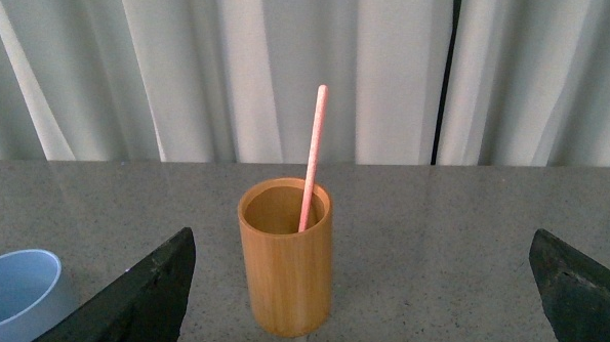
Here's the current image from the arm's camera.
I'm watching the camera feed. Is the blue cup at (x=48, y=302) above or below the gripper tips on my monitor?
below

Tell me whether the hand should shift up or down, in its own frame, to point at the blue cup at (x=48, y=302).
down

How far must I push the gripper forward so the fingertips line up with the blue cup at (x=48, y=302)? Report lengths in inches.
approx. 5.0 in

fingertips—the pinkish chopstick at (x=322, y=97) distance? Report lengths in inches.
approx. 10.6 in

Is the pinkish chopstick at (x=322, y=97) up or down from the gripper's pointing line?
down

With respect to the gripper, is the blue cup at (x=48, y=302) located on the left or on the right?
left

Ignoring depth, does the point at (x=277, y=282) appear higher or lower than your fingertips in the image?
lower

